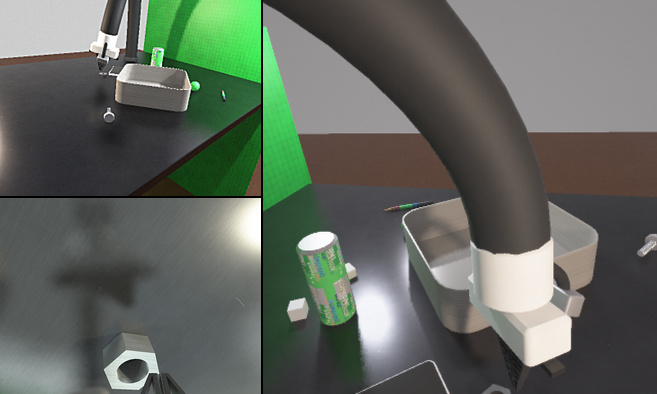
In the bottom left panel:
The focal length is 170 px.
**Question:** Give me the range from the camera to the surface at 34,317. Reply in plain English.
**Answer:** Close to 96 millimetres.

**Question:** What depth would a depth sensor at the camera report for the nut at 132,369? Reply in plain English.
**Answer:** The nut at 132,369 sits about 118 millimetres away.

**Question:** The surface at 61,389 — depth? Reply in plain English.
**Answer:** 123 millimetres.

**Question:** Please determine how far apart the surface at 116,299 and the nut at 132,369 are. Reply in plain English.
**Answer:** It's about 54 millimetres.

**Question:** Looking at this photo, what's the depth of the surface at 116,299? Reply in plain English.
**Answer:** Roughly 101 millimetres.

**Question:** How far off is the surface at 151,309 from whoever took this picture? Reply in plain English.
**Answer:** Looks like 109 millimetres.

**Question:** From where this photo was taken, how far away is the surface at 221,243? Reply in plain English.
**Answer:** It's about 98 millimetres away.

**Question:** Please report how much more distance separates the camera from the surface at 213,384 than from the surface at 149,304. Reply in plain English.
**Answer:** 49 millimetres farther.

